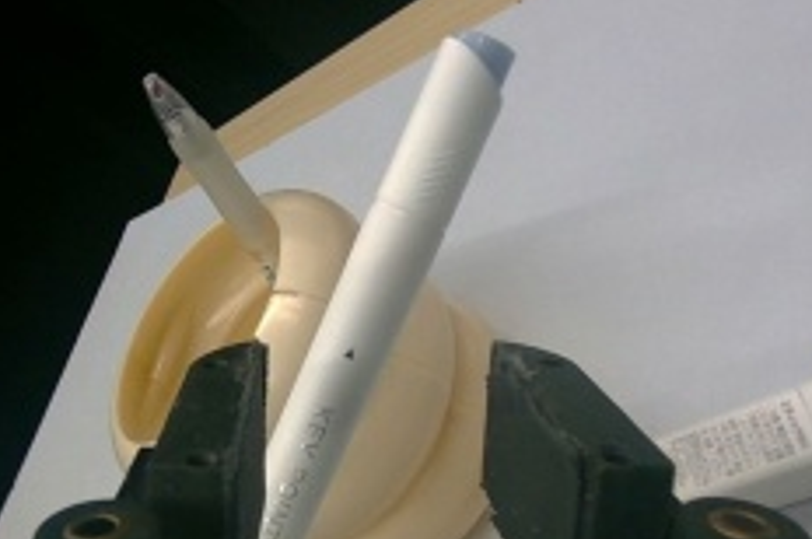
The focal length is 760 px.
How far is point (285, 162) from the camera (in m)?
0.475
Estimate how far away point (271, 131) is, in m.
0.568
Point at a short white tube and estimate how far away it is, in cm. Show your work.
Pixel: (785, 442)
Opposite edges: (764, 400), (802, 498)
Apparent size = √((802 - 764)² + (498 - 400)²) = 105 px
Actual size ≈ 2.2 cm
Depth = focal length × actual size / apparent size = 760 × 2.2 / 105 = 15.9 cm
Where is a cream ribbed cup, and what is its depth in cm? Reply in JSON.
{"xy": [411, 449], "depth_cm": 20.8}
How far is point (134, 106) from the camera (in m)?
1.388
